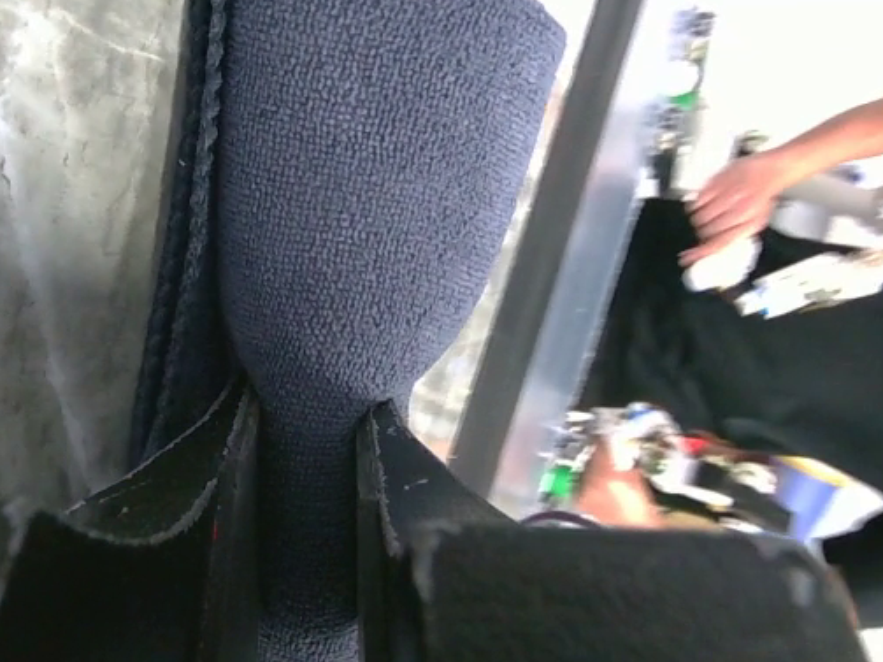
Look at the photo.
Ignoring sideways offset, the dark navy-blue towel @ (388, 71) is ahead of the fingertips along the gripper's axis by 2 cm.
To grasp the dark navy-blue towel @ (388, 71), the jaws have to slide right.
